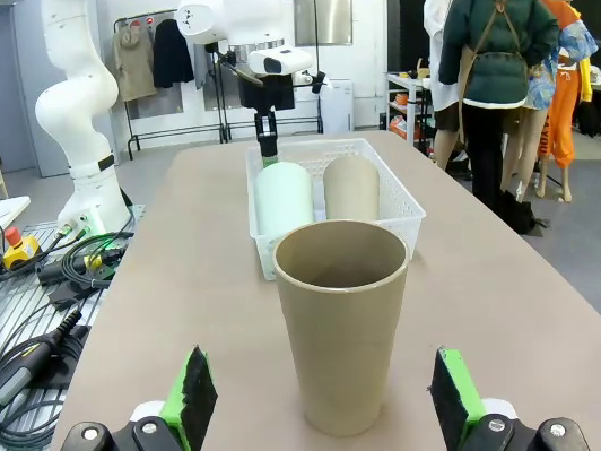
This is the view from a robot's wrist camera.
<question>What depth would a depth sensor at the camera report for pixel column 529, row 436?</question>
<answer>The camera is 0.08 m from pixel column 529, row 436.</answer>
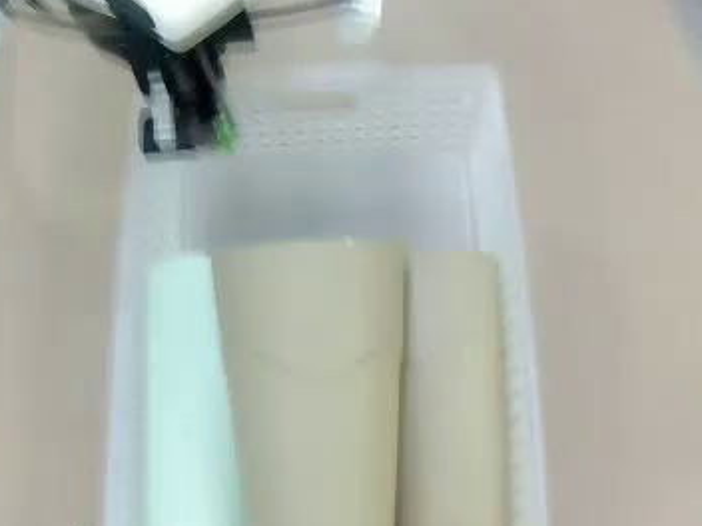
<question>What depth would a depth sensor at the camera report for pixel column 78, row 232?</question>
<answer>The camera is 0.48 m from pixel column 78, row 232.</answer>
